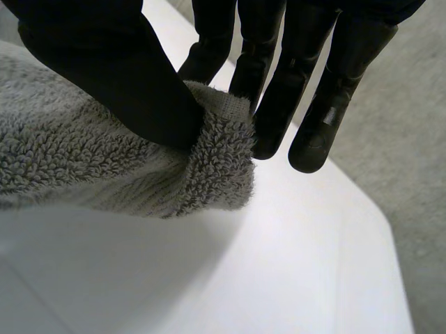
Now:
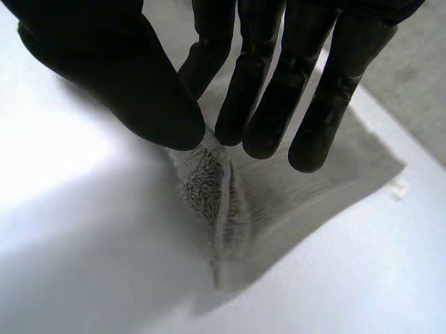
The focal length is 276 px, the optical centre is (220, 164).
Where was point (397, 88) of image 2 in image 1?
hidden
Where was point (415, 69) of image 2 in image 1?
hidden
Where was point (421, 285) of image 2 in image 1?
[259, 239]
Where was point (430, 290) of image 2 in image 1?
[267, 242]
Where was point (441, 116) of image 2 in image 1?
hidden
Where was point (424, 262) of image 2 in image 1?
[265, 217]
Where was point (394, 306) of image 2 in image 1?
[224, 266]
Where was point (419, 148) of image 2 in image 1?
hidden
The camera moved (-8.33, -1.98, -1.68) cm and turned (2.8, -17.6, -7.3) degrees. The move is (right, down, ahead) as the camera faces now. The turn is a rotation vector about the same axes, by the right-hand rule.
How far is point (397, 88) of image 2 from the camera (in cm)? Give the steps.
Match in image 1: hidden, so can't triangulate
Depth by eye ≈ 55.6 cm
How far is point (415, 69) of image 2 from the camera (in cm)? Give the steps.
Match in image 1: hidden, so can't triangulate
Depth by eye ≈ 52.8 cm
